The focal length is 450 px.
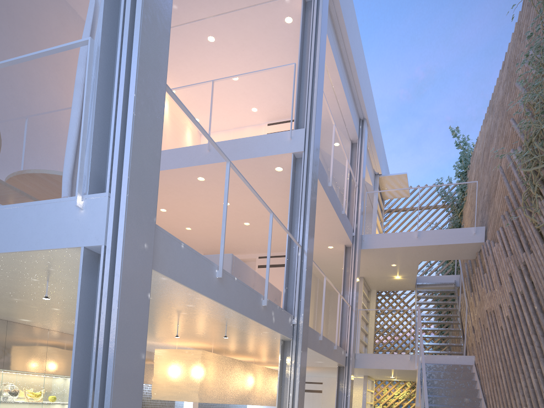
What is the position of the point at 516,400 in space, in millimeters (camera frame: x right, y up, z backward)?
(1634, -1226, -2771)

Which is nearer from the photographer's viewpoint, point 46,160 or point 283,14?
point 46,160

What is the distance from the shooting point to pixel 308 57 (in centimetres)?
385

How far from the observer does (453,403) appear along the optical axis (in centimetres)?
371

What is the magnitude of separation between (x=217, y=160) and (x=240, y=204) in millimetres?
713

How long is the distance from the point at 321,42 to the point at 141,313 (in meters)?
2.92

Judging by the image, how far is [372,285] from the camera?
21.5ft

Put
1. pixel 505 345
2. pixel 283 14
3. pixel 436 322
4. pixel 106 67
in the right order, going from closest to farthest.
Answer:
pixel 106 67 → pixel 505 345 → pixel 283 14 → pixel 436 322

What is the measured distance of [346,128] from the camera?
5496 mm

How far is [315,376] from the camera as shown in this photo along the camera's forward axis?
6316 millimetres

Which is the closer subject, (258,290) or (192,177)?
(258,290)

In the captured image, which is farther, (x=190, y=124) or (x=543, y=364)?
(x=190, y=124)

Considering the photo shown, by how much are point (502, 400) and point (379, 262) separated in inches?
102

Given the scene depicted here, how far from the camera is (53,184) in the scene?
7.46 ft

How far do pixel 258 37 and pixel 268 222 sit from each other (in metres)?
1.45

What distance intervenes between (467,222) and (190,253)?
5.25 metres

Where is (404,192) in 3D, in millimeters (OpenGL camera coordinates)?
(1904, 141, -7047)

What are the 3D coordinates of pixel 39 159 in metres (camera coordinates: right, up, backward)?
(-1.69, 0.29, -3.67)

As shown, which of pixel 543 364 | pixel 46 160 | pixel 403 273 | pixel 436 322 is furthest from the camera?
pixel 403 273

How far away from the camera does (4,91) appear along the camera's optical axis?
3.53 meters

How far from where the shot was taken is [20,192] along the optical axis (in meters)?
2.07

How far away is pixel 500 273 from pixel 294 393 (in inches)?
80.7

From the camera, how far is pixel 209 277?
2.04m
